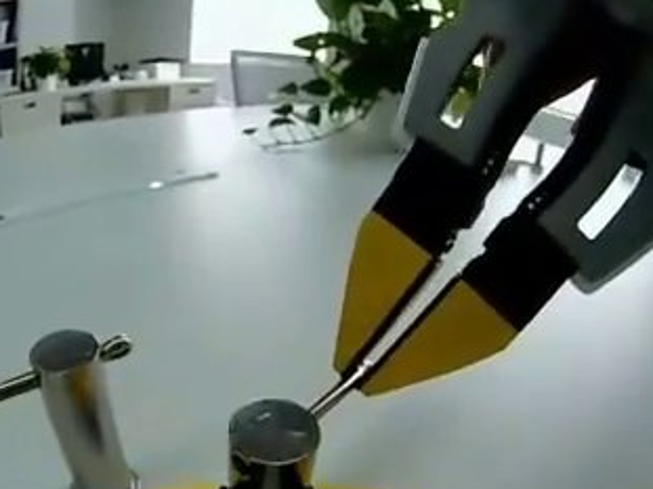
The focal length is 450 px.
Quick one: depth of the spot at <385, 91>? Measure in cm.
Estimated at 73.3 centimetres.
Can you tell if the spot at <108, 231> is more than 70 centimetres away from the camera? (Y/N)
N
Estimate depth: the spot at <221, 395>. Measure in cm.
18.2 centimetres from the camera.
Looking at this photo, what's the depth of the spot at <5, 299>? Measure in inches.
Close to 8.7 inches.
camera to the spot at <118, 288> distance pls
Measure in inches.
9.9 inches, roughly.
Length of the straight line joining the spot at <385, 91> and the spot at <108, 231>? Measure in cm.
Roughly 55.0 centimetres in a straight line.
